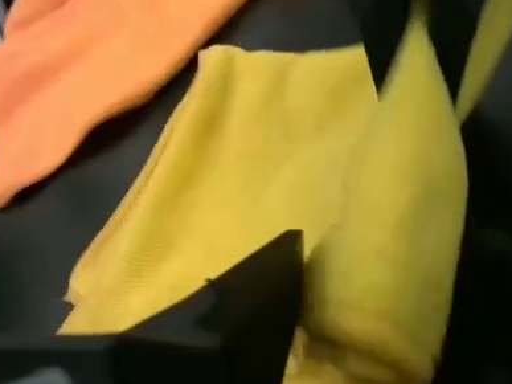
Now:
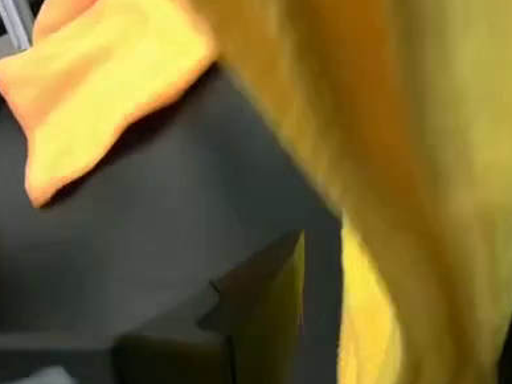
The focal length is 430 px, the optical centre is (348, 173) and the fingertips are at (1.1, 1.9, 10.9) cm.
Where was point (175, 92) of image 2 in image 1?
[146, 92]
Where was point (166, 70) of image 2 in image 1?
[140, 68]
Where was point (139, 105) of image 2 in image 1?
[109, 104]
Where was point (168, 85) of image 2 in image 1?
[140, 85]
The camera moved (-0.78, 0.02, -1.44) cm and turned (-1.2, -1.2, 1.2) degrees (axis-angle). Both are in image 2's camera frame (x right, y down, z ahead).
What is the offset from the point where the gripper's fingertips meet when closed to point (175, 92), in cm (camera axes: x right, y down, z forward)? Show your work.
In image 1: (146, 92)
Lens distortion: small
With the camera's turn undone = (146, 92) rotated by (1.2, 1.2, -1.2) degrees = (154, 88)
Parallax in x = 154 − 175 = -21 px
Pixels from centre = 154 − 348 = -194 px
Depth = (focal length × move right − pixels from centre × move ahead) / parallax = (430 × (-0.78) − (-194) × (-1.44)) / (-21) = (-335.4 − 279.36) / (-21) = -614.76 / (-21) = 29.3 cm
Right of the camera = (x − centre x) × depth / focal length = (175 − 348) × 29.3 / 430 = -11.8 cm
Down from the camera = (y − centre y) × depth / focal length = (92 − 173) × 29.3 / 430 = -5.5 cm
From the fingertips = (right, down, depth) − fingertips = (-11.8, -5.5, 29.3) − (1.1, 1.9, 10.9) = (-12.9, -7.4, 18.4) cm
Between the fingers? no
